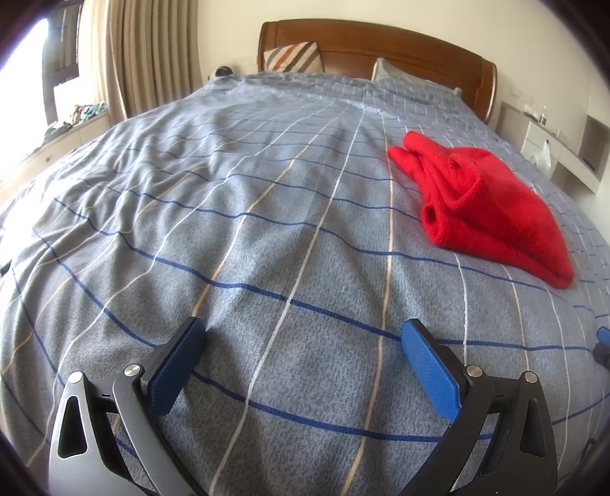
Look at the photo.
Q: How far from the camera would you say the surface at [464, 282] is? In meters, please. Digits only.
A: 0.121
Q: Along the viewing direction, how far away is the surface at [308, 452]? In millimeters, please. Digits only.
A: 63
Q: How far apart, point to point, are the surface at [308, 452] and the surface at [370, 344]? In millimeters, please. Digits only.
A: 52
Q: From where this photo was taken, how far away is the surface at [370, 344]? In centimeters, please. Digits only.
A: 9.4
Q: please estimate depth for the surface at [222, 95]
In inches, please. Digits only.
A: 27.9
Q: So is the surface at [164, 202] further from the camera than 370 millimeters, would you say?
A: no
